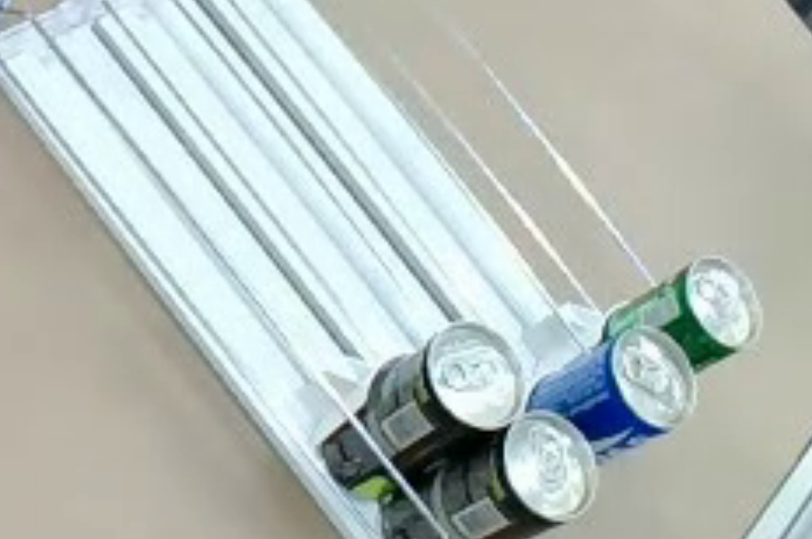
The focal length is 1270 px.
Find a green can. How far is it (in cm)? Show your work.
Pixel: (705, 309)
Edges: (663, 285), (710, 363)
Span in the image = √((710 − 663)² + (363 − 285)²) = 91 px
Real span ≈ 4.7 cm
Distance = focal length × real span ÷ span in the image = 1270 × 4.7 ÷ 91 = 65.6 cm
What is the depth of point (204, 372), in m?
0.65
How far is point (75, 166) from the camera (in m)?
0.65
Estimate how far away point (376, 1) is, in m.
0.80
